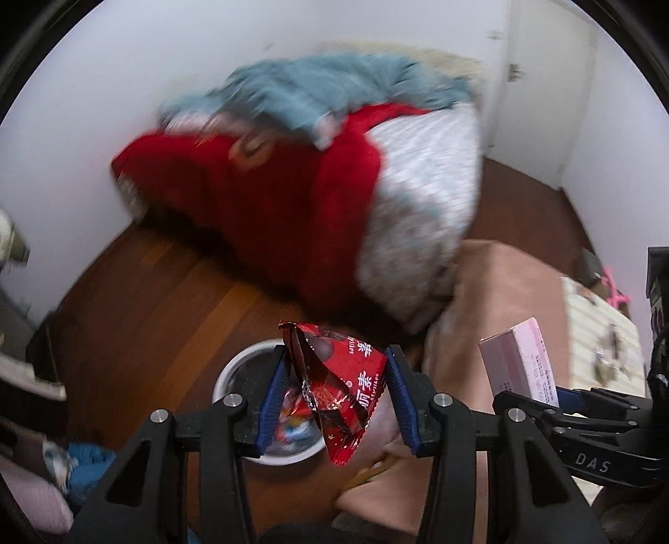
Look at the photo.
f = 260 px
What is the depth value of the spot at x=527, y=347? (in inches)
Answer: 5.5 inches
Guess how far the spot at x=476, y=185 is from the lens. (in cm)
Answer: 55.9 centimetres
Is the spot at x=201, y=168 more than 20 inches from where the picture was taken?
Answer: yes
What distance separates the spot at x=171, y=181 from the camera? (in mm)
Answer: 794 millimetres
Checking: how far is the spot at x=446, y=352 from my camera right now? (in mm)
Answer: 431 millimetres
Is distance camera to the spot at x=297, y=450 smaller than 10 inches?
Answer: no
